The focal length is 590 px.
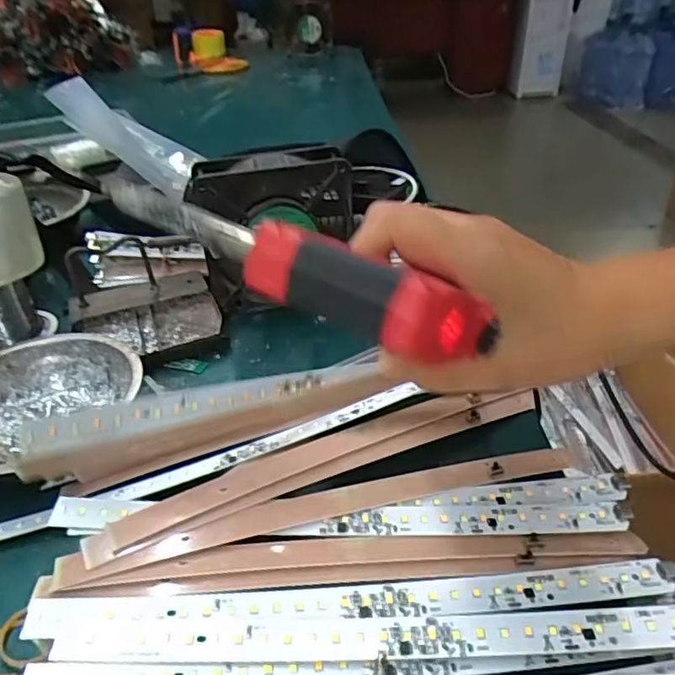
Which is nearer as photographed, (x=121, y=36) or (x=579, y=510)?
(x=579, y=510)

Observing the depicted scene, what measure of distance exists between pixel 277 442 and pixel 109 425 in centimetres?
9.4

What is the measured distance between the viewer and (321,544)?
0.286 m

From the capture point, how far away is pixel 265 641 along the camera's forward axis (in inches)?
9.59

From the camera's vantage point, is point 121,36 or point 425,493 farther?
point 121,36

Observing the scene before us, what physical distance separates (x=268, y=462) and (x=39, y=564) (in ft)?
0.415

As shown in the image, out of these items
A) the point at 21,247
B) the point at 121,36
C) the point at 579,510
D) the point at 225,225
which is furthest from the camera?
the point at 121,36

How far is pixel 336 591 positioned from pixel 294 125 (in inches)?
48.29

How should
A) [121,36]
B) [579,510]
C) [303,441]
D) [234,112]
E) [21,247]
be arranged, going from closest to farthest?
[579,510]
[303,441]
[21,247]
[234,112]
[121,36]

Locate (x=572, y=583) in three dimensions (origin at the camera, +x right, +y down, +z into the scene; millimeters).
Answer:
(109, 114, 272)

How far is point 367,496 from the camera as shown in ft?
1.014

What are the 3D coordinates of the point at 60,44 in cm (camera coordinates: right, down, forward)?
(-68.1, -72.0, 144.4)

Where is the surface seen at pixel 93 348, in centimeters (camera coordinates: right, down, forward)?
(-17.1, 0.8, 41.1)

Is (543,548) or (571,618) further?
(543,548)

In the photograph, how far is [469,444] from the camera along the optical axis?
1.147ft

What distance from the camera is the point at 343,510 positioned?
11.86 inches

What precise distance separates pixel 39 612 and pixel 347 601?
0.433 ft

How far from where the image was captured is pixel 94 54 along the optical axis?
4.936 feet

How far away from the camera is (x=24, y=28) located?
140.9 cm

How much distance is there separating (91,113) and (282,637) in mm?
547

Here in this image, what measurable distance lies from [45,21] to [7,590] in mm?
1523

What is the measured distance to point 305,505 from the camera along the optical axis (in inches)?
11.84

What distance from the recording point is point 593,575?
27.5 centimetres
